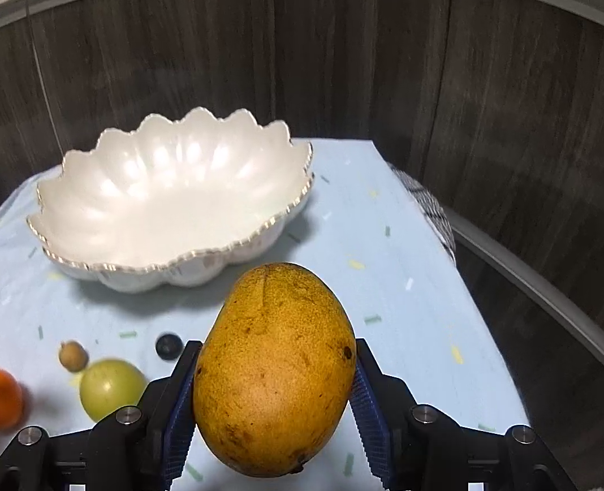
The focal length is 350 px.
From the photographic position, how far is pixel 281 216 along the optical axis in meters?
0.249

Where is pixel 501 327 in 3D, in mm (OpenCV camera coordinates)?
(295, 117, 443)

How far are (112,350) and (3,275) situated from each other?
0.608 feet

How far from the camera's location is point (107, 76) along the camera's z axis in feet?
1.518

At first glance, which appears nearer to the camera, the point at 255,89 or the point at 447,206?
the point at 447,206

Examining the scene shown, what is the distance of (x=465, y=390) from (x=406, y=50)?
16.00 inches

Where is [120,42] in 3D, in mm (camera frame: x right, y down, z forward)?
(-287, -337, 442)

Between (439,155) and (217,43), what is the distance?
0.435 metres

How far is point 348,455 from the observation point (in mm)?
183

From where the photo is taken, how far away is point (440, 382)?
0.715 ft

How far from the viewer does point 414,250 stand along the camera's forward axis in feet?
1.044

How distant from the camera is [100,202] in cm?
34.9

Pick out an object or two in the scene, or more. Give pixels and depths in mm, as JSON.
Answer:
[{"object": "mango", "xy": [274, 369], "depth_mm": 86}, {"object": "small brown fruit", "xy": [73, 355], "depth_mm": 207}]

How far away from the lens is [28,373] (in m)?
0.201

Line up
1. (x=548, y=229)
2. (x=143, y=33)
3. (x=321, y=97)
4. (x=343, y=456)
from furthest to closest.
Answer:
(x=321, y=97), (x=143, y=33), (x=548, y=229), (x=343, y=456)

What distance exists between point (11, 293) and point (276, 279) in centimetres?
31.9

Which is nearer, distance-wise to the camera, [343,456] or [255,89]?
[343,456]

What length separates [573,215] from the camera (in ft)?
0.989
